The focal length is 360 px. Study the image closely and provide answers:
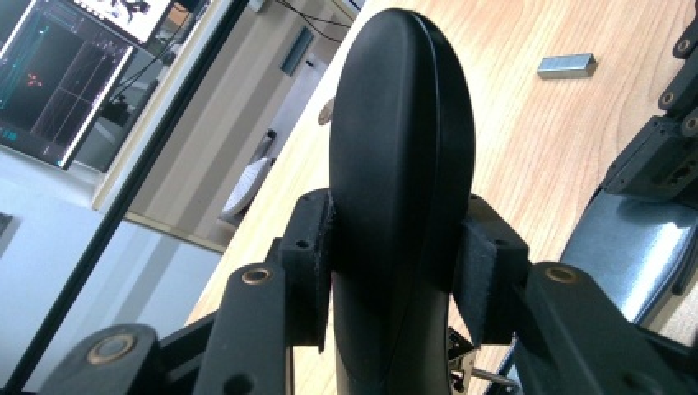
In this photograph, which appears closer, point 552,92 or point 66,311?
point 552,92

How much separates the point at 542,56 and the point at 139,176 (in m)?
1.07

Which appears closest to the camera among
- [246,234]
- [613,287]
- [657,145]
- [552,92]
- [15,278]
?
[657,145]

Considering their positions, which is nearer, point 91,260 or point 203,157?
point 91,260

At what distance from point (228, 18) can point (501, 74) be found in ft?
3.48

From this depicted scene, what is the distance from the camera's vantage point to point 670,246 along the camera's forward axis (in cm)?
16.5

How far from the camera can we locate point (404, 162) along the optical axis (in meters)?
0.07

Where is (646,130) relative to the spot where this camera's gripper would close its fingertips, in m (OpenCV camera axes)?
(0.124, -0.037, 0.046)

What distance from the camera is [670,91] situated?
15.2cm

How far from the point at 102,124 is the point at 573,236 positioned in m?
2.12

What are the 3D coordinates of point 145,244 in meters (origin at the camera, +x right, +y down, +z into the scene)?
(-0.764, 0.177, 1.330)

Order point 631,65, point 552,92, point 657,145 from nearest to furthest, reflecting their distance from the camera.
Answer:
1. point 657,145
2. point 631,65
3. point 552,92

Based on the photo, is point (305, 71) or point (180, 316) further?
point (305, 71)

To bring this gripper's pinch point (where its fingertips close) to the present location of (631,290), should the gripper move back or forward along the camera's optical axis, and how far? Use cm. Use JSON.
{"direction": "forward", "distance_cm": 5.5}

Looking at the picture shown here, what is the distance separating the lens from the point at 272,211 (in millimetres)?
512

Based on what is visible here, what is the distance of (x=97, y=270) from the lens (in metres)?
1.26

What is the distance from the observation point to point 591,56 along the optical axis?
241 mm

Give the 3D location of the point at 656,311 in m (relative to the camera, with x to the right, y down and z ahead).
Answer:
(0.142, 0.053, 0.164)

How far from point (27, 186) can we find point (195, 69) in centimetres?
66.2

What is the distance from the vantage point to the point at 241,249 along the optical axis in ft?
1.76

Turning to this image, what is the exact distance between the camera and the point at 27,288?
1156 mm

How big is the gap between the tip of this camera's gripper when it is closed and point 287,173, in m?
0.43

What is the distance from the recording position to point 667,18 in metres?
0.22

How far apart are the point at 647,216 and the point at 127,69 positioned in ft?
6.48

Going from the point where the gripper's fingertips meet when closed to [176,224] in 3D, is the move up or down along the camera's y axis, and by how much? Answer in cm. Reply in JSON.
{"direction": "down", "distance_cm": 10.4}

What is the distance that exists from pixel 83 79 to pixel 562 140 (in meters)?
1.86

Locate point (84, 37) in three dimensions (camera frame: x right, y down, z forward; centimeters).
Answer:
(-111.2, -67.2, 148.6)
